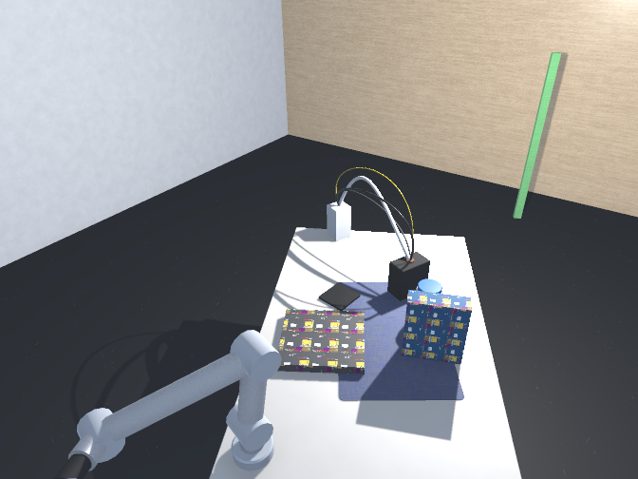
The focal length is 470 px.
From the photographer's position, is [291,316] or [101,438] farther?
[291,316]

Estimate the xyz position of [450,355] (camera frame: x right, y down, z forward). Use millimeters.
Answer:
(377, 335, 1336)

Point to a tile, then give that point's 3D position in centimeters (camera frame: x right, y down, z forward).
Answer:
[339,296], at (7.1, 19.9, 160.2)

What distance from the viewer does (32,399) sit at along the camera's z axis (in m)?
2.061

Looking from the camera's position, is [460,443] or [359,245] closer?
[460,443]

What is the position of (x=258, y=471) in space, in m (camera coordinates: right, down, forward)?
(-0.138, 0.537, 1.085)

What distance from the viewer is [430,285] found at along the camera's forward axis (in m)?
1.440

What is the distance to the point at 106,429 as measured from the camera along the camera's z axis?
3.265 feet

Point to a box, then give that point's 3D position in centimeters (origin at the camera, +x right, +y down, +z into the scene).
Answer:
(436,326), at (32.5, 24.3, 129.2)

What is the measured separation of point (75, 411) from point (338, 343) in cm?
131.8

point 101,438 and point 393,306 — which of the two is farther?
point 393,306

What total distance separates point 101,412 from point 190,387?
0.230 meters

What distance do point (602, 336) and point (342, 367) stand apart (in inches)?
66.49

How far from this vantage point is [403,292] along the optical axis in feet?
5.161

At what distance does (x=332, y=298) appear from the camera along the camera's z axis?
1594mm

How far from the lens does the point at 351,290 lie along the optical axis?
163.2cm

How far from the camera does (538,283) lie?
2.690m

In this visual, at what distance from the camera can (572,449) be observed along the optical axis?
5.923 ft

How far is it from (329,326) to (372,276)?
340mm
